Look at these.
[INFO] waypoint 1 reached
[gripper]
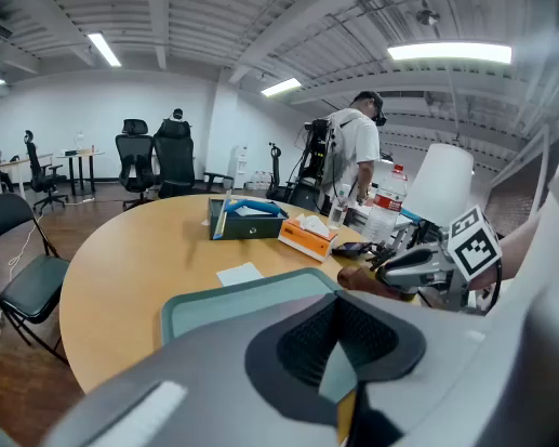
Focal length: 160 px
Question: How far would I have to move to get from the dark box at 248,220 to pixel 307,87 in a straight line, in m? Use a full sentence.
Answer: The distance from the dark box at 248,220 to pixel 307,87 is 4.55 m.

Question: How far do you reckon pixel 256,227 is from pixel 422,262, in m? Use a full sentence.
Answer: Pixel 256,227 and pixel 422,262 are 0.42 m apart.

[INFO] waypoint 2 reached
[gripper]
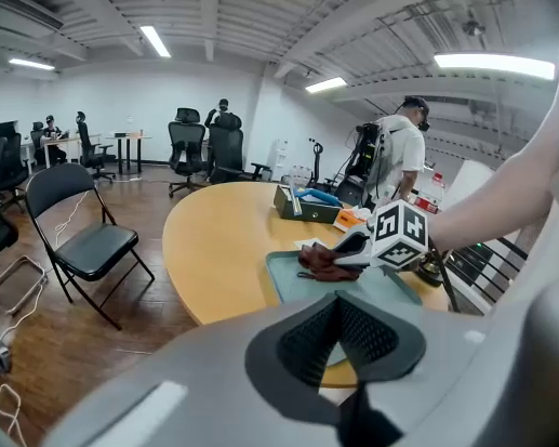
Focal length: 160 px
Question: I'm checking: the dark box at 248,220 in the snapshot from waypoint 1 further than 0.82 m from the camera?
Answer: No.

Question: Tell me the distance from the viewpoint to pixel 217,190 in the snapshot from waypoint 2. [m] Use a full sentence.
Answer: The camera is separated from pixel 217,190 in the snapshot from waypoint 2 by 0.66 m.

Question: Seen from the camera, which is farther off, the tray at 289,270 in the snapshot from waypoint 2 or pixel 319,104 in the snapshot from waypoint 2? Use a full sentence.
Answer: Of the tray at 289,270 in the snapshot from waypoint 2 and pixel 319,104 in the snapshot from waypoint 2, the more remote from the camera is pixel 319,104 in the snapshot from waypoint 2.

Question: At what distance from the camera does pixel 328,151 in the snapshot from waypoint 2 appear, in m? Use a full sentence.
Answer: Pixel 328,151 in the snapshot from waypoint 2 sits 4.53 m from the camera.

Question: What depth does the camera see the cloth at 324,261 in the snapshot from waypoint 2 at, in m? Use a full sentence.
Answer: Measured from the camera, the cloth at 324,261 in the snapshot from waypoint 2 is 0.35 m away.

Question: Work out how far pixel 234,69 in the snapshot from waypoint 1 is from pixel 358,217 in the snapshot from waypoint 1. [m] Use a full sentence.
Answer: The direct distance between pixel 234,69 in the snapshot from waypoint 1 and pixel 358,217 in the snapshot from waypoint 1 works out to 3.92 m.

